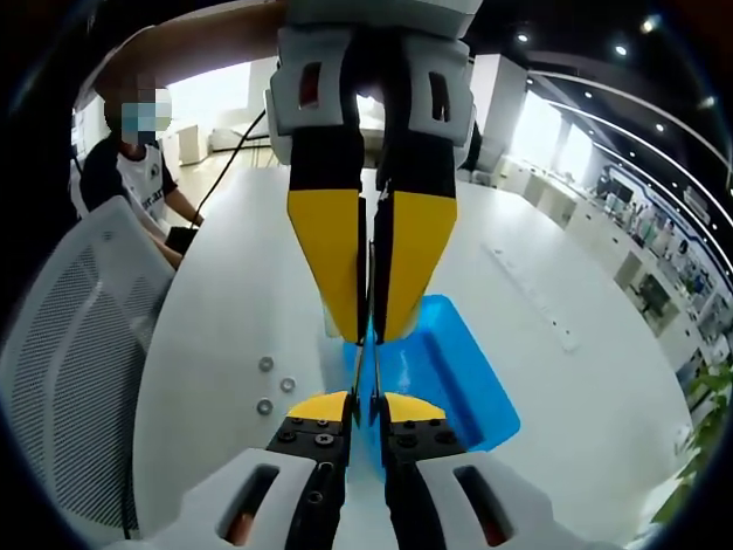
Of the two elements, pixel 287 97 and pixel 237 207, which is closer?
pixel 287 97

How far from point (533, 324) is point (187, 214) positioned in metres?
1.044

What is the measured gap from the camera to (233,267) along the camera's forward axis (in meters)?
0.323

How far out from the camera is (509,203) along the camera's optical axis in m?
0.816

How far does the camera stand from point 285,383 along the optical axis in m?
0.210

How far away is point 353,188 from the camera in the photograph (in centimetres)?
6.8

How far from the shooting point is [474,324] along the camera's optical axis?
0.305m

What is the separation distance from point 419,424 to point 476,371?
0.161 m

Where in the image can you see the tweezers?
(377,373)

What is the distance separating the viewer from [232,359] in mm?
216

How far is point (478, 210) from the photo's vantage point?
65.6cm

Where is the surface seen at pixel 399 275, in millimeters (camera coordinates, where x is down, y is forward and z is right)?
(0, 73, 10)

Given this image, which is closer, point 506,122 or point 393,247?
point 393,247

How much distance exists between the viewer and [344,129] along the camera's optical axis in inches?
2.67

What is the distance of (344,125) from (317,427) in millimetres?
99

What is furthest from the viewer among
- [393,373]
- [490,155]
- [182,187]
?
[182,187]

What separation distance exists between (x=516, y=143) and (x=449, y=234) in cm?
449.9

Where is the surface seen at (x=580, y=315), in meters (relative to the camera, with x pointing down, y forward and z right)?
(0.077, 0.356, 0.432)
